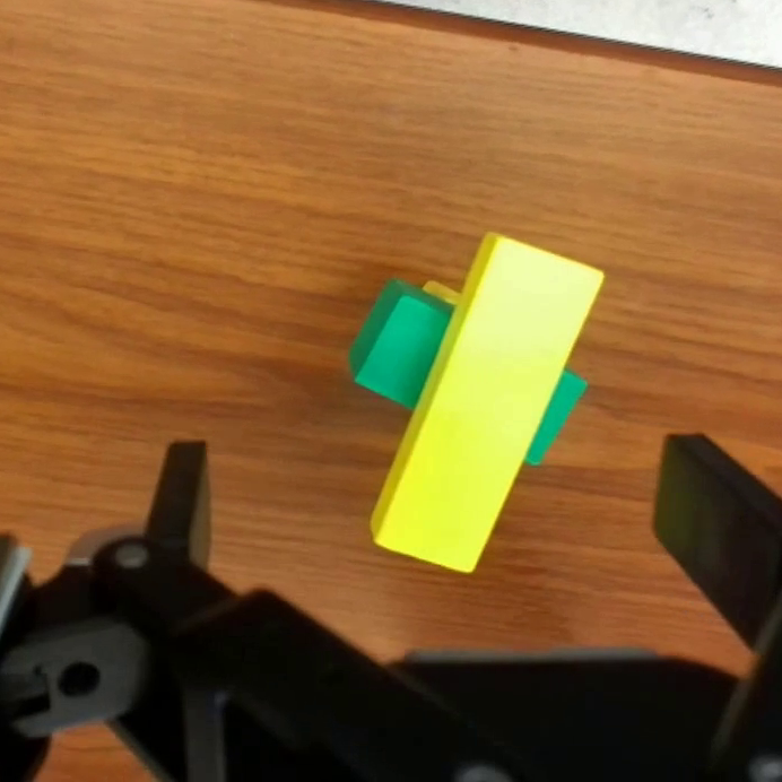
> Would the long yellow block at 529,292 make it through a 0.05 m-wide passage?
Yes.
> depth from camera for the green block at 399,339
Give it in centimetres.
23.1 cm.
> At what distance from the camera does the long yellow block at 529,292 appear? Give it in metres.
0.207 m.
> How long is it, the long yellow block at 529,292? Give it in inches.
3.5 in.
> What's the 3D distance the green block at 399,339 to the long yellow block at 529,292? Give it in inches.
1.6 in.
